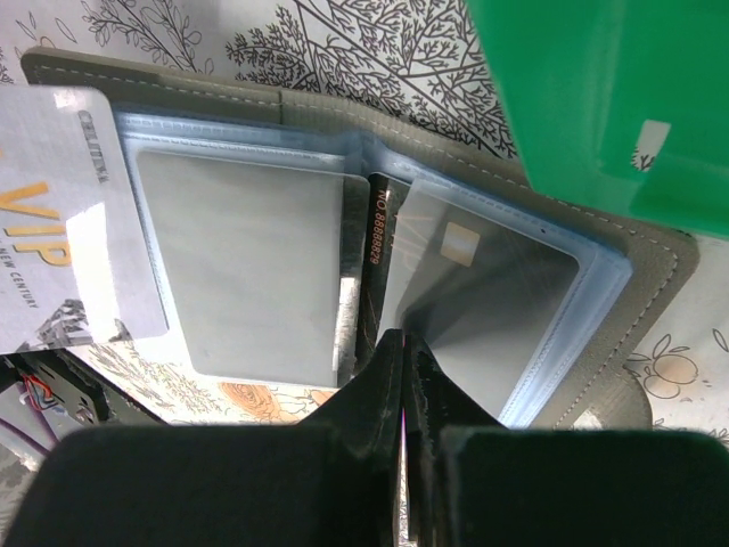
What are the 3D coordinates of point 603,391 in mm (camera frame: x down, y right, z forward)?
(32, 64, 127)

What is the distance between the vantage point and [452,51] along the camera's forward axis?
101 mm

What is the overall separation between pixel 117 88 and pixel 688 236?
0.126 meters

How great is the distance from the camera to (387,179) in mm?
119

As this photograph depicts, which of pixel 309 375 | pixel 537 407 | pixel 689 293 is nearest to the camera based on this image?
pixel 689 293

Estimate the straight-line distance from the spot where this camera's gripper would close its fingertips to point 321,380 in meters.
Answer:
0.040

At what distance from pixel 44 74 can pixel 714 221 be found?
0.134 metres

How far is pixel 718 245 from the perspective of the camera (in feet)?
0.310

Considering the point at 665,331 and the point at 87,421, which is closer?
the point at 665,331

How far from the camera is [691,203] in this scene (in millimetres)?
62

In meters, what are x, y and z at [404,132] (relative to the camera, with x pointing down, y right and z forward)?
(-0.033, 0.010, 0.115)

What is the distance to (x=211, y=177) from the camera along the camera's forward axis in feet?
0.388

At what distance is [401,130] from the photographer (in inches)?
4.53

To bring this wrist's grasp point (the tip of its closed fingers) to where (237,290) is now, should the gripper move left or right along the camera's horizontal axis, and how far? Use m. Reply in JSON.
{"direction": "left", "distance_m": 0.048}

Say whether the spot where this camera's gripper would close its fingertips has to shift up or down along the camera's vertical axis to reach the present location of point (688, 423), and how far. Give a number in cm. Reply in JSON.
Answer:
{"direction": "down", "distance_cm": 2.0}

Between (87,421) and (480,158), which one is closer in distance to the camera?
(480,158)

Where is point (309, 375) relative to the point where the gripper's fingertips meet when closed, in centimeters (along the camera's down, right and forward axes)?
(1.5, -3.1, 2.1)

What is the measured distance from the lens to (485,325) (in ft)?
0.423

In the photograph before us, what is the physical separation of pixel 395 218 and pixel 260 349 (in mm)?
66

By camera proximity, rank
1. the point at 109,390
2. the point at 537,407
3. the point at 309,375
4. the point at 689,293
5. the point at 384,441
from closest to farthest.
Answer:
the point at 384,441, the point at 689,293, the point at 537,407, the point at 309,375, the point at 109,390

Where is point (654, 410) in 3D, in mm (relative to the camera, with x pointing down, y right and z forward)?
(37, 78, 125)

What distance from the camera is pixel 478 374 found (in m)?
0.141

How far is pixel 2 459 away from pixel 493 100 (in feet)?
7.735

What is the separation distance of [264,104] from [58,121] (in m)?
0.042

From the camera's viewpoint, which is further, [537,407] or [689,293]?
[537,407]

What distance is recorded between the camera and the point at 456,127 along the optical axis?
0.110 metres

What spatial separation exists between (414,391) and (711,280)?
2.69 inches
